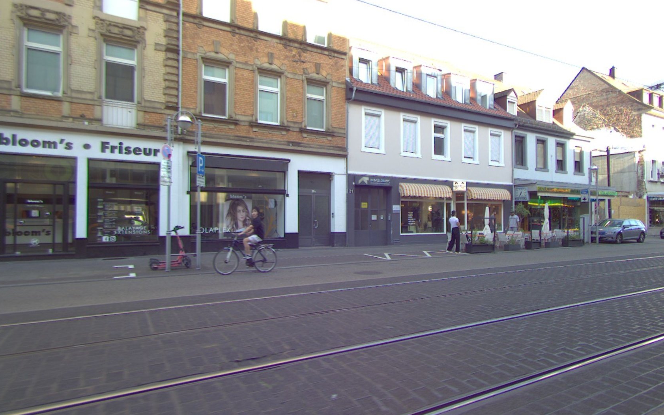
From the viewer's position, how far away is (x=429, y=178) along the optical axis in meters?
21.3

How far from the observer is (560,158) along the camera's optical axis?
2770 centimetres

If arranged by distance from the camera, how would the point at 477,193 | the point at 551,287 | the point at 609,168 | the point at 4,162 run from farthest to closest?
the point at 609,168
the point at 477,193
the point at 4,162
the point at 551,287

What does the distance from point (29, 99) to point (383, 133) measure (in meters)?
14.3

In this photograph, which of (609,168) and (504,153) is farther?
(609,168)

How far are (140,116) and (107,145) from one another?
1.49 m

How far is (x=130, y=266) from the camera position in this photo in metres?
11.5

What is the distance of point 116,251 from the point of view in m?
13.9

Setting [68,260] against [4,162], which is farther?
[4,162]

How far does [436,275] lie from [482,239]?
9629 millimetres

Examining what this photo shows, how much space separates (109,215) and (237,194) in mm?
4761

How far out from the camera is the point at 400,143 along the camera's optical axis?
20.5 m

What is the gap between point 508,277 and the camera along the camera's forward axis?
8.42 meters

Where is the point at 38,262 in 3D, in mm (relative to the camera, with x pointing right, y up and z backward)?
(-8756, -1574, -11832)

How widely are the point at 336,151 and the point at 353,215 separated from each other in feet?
19.5

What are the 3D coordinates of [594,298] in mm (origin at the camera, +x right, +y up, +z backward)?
(4416, -1461, -6408)

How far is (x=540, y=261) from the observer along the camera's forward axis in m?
11.4

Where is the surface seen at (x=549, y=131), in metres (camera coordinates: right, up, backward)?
(15.27, 5.10, -26.90)

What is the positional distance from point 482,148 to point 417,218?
5754 millimetres

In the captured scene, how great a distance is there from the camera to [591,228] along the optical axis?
77.4 feet

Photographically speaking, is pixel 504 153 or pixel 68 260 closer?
pixel 68 260

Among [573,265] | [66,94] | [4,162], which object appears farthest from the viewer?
[4,162]

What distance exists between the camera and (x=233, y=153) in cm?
1596
